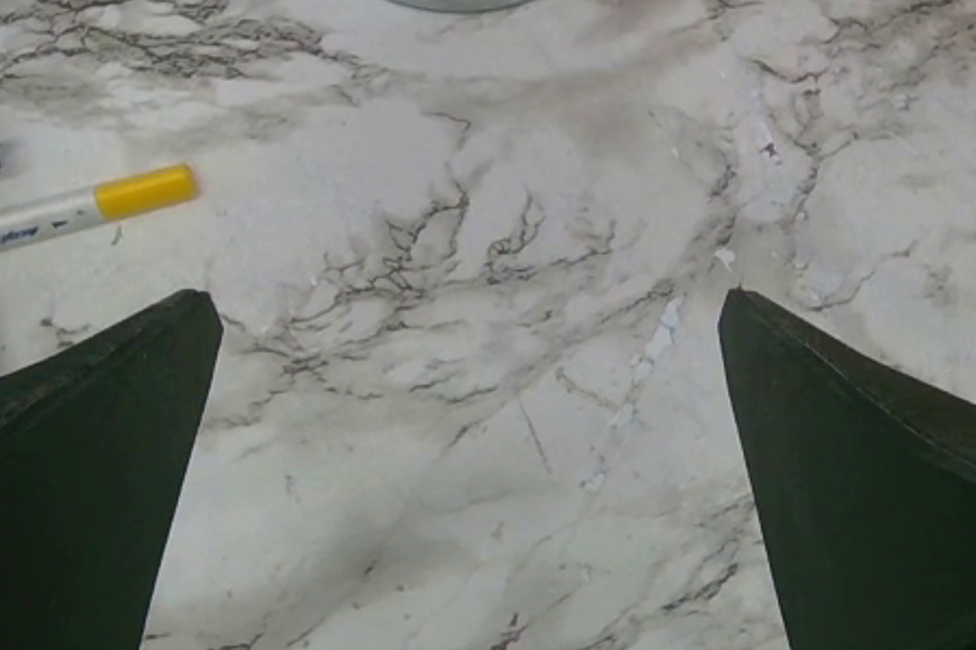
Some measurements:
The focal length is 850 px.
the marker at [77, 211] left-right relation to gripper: Left.
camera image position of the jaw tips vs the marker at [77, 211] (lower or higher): Lower.
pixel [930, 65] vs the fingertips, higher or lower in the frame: Higher.
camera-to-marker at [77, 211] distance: 11.2 in.
